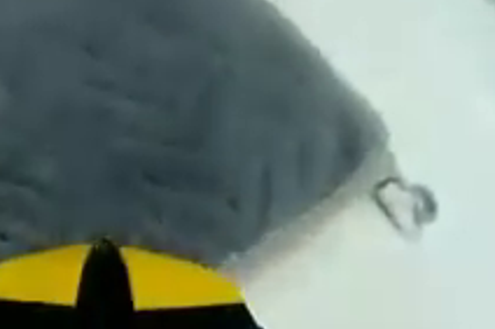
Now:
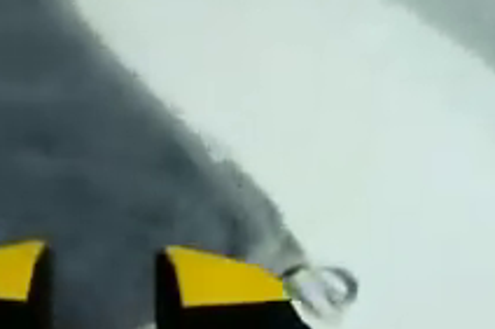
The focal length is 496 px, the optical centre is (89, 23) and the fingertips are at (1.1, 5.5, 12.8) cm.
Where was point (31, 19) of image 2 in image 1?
out of view
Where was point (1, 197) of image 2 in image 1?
[123, 73]
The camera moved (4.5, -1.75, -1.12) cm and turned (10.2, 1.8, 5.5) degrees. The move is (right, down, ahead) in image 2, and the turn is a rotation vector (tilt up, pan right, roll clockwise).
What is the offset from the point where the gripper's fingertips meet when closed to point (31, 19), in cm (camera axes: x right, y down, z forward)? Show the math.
Same point in image 1: out of view, so can't triangulate
Depth by eye: about 29.8 cm
Right of the camera = (x - centre x) * depth / focal length = (31 - 89) * 29.8 / 496 = -3.5 cm
Down from the camera = (y - centre y) * depth / focal length = (19 - 23) * 29.8 / 496 = -0.2 cm
Offset = (right, down, depth) - fingertips = (-3.5, -0.2, 29.8) - (1.1, 5.5, 12.8) = (-4.6, -5.7, 17.0) cm
Between the fingers? no
